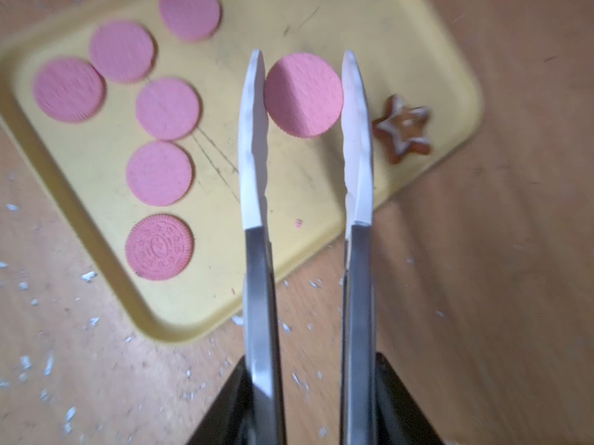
Q1. Which one is more distant from the lens: the spot at pixel 247,351 or the scratched matt plastic yellow tray near 398,22?
A1. The scratched matt plastic yellow tray near 398,22

Q2. Which one is more distant from the lens: the wood-grain table near 547,222 or the spot at pixel 202,90?
A2. The wood-grain table near 547,222

Q3. Which one is more distant from the lens: the spot at pixel 208,335 or the spot at pixel 481,99?
A3. The spot at pixel 481,99

Q4. Any idea how far the scratched matt plastic yellow tray near 398,22 is from the wood-grain table near 547,222 in millimeters?
A4. Roughly 208 mm

Q5. depth of the spot at pixel 465,78
Give it in millimeters.
A5. Roughly 224 mm

